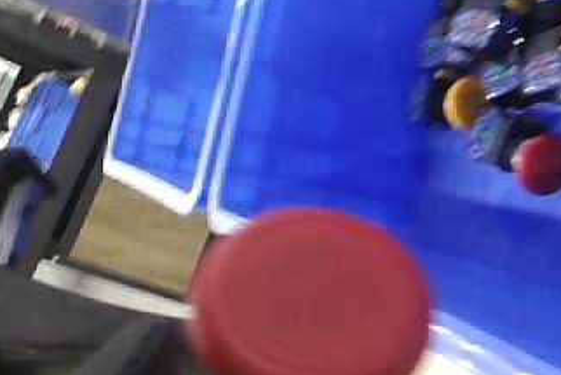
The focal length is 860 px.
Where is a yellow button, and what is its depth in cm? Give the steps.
Location: (464, 102)
Edges: (464, 77), (464, 128)
Apparent size = 128 − 77 = 51 px
True size ≈ 3.5 cm
Depth = focal length × true size ÷ apparent size = 860 × 3.5 ÷ 51 = 59.0 cm
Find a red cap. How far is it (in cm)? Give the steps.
Location: (312, 299)
Edges: (196, 313), (429, 313)
Apparent size = 429 − 196 = 233 px
True size ≈ 3.5 cm
Depth = focal length × true size ÷ apparent size = 860 × 3.5 ÷ 233 = 12.9 cm
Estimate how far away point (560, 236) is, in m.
0.516
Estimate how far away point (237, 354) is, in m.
0.124
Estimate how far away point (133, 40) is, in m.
1.056
